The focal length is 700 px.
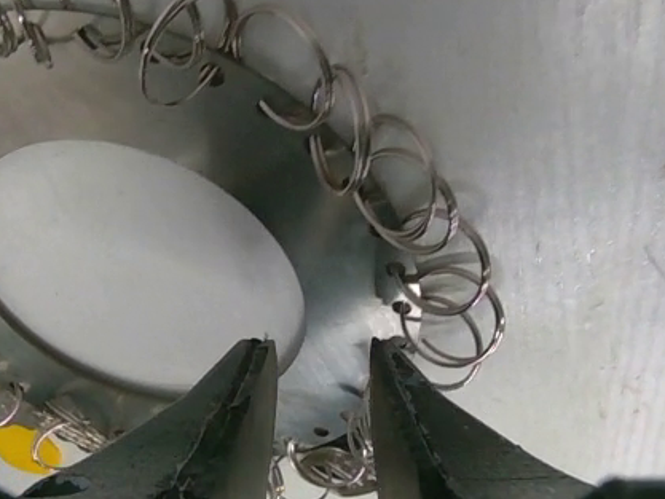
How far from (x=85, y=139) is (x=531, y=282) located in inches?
3.35

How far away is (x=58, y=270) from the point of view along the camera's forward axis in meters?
0.153

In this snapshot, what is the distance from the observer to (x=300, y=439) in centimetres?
17.7

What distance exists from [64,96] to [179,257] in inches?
1.52

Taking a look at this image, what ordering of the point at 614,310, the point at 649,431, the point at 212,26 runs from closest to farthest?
the point at 212,26, the point at 614,310, the point at 649,431

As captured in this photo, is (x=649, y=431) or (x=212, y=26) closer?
(x=212, y=26)

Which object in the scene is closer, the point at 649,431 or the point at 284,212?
the point at 284,212

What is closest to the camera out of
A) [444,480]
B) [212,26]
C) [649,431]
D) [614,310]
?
[444,480]

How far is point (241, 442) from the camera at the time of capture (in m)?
0.090

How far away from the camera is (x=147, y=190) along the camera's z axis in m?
0.131

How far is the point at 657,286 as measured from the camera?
12.0cm

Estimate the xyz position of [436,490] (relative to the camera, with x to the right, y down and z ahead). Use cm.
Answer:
(1.0, 2.4, 6.9)

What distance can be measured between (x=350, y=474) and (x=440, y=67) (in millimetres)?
118

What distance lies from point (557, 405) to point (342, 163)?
7.3 cm

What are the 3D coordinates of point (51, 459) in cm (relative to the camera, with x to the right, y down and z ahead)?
(-8.7, 6.5, 21.2)

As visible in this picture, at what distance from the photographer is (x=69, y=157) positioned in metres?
0.130

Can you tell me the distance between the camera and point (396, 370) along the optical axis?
116mm

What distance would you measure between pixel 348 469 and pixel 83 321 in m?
0.077

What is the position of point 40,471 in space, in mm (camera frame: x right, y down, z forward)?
(-94, 71, 218)

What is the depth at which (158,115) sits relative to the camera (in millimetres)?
118

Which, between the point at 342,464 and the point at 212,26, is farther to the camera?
the point at 342,464

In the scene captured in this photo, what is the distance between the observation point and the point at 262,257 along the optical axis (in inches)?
5.35

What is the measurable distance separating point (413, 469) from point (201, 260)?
76 mm
